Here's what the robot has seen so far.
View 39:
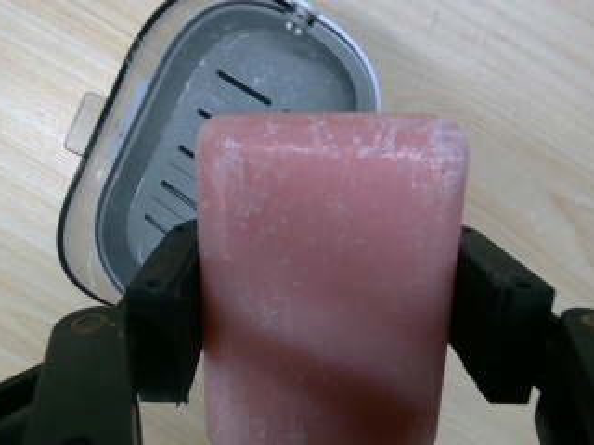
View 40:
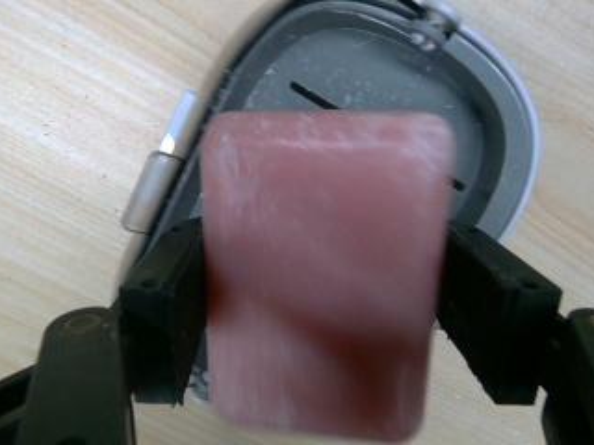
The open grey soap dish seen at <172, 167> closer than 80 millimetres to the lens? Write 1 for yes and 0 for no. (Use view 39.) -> 0
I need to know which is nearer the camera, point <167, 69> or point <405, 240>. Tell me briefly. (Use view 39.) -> Point <405, 240>.
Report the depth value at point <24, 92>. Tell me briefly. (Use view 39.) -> Somewhere near 187 millimetres.
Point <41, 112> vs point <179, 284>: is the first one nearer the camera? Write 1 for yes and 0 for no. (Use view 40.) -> 0
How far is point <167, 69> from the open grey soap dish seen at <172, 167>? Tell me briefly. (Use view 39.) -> 38 millimetres or so.
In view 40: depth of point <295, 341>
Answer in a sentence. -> I'd estimate 81 millimetres.
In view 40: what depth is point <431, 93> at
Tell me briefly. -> Somewhere near 110 millimetres.
